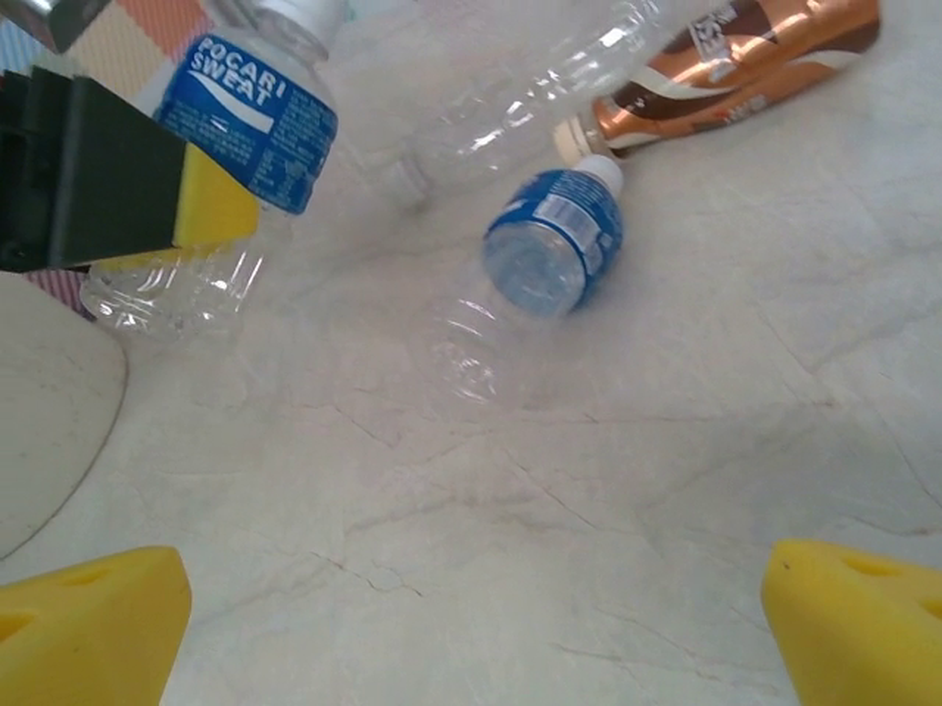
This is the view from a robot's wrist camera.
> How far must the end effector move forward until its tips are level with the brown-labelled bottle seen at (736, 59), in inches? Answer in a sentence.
The axial distance from the jaws to the brown-labelled bottle seen at (736, 59) is 10 in.
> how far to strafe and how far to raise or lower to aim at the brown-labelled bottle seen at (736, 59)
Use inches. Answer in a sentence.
The horizontal and vertical correction to target the brown-labelled bottle seen at (736, 59) is 5 in to the right and 3 in up.
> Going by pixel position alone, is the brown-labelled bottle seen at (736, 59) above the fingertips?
Yes.
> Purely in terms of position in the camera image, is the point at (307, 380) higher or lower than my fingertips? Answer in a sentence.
In the camera image, the point at (307, 380) appears higher than the fingertips.
